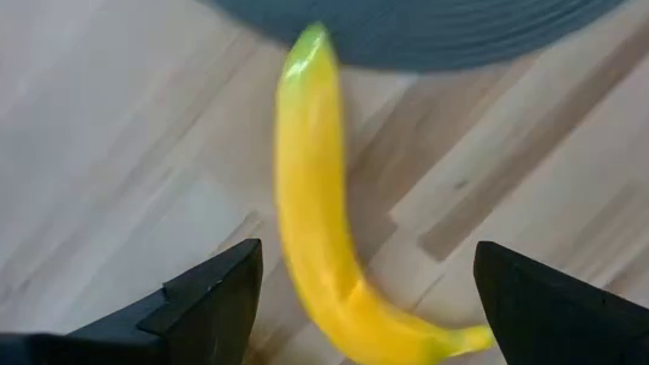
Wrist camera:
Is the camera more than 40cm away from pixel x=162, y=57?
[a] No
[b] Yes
[a] No
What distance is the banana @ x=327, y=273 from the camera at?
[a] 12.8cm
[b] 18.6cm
[b] 18.6cm
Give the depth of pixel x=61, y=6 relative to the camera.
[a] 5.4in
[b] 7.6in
[b] 7.6in
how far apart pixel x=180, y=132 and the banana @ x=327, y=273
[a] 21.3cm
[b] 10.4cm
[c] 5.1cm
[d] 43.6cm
[b] 10.4cm
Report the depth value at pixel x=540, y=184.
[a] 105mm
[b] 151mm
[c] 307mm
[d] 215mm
[d] 215mm
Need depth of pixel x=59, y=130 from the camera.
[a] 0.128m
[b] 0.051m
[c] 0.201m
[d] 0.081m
[c] 0.201m
